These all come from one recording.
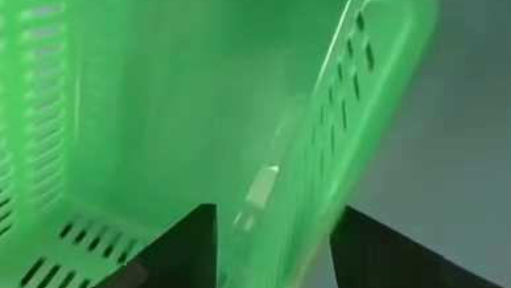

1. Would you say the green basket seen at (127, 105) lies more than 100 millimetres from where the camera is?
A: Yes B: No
A
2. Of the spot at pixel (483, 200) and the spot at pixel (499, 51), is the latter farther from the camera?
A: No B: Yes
A
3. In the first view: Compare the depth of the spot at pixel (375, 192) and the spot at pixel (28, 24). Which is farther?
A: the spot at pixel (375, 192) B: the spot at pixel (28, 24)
A
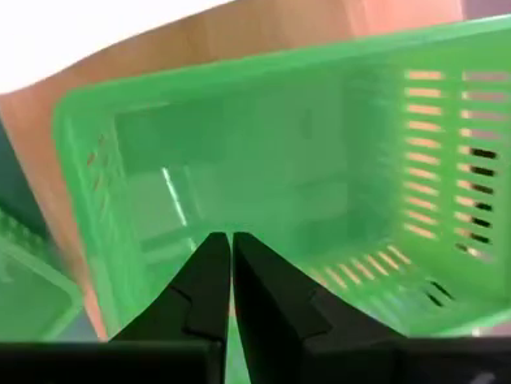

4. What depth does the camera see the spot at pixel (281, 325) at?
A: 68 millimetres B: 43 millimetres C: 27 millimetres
A
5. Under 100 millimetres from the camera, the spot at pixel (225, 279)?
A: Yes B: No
A
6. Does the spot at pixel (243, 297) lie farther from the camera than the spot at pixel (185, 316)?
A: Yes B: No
A
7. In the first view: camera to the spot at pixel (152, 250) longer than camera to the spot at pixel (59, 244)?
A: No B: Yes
A
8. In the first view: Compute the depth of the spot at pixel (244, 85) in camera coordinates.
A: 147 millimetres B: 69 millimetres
A
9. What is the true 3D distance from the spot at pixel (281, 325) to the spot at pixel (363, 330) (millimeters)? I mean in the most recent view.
12 millimetres
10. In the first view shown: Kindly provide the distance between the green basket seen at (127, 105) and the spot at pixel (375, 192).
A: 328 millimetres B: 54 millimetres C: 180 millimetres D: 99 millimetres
D
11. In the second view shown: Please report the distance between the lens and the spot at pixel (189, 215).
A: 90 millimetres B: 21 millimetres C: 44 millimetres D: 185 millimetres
D
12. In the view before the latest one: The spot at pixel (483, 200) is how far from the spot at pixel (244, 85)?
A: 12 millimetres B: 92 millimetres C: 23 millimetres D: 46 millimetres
B
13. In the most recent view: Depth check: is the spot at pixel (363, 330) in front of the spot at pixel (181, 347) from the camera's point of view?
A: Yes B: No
B
